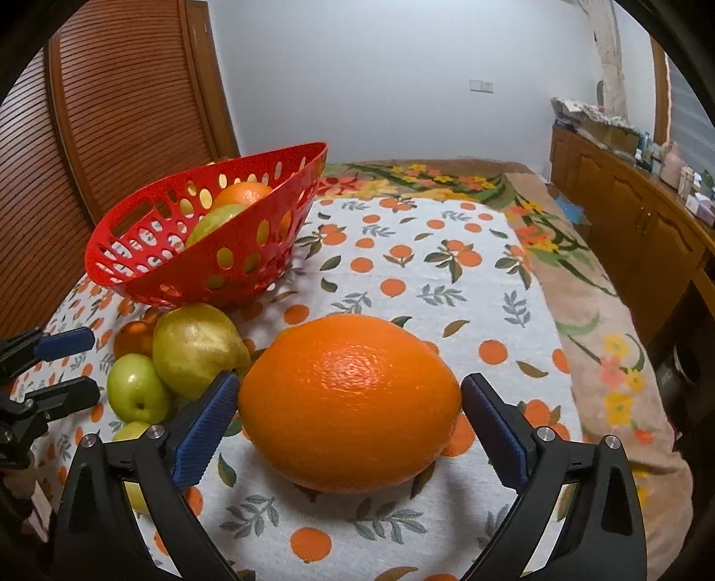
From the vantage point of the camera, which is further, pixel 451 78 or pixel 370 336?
pixel 451 78

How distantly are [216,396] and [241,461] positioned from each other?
0.074 metres

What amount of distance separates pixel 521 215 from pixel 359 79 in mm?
1534

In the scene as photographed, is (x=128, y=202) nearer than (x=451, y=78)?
Yes

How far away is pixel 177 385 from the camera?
0.132 meters

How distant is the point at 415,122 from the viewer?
5.469 feet

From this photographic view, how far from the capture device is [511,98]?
52.00 inches

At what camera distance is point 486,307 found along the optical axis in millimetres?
194

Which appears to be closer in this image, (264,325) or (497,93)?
(264,325)

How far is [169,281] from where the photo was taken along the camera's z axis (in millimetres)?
135

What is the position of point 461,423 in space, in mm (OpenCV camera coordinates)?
(64, 72, 135)

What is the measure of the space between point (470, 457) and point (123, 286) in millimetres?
223

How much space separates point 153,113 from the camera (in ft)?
2.263

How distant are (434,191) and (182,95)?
3.872 feet

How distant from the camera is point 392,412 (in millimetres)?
80

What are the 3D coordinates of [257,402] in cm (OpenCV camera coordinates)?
(-3.2, 3.7, 8.7)

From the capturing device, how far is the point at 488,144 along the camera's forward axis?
1.637 m
